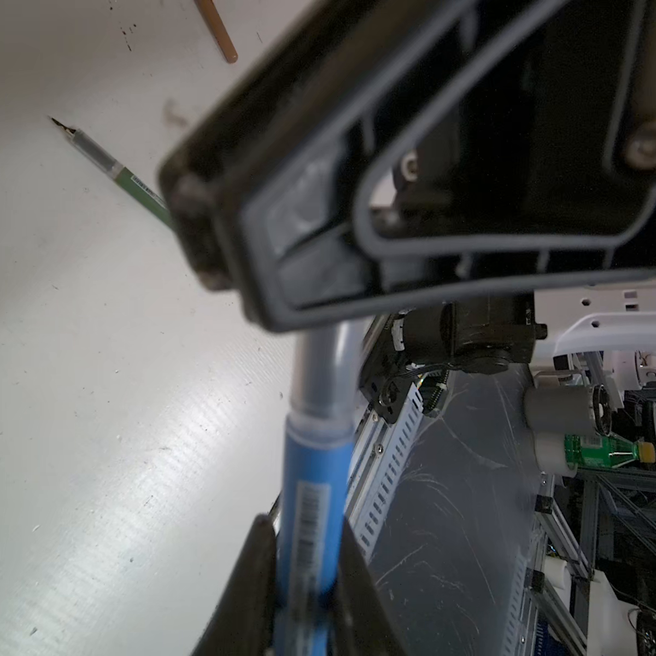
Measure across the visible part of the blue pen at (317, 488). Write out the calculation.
Physical span ≈ 1.2 cm
Opposite edges: (282, 484), (346, 492)
Apparent span = √((346 - 282)² + (492 - 484)²) = 64 px
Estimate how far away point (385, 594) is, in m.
0.38
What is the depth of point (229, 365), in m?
0.29
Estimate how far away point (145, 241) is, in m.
0.26
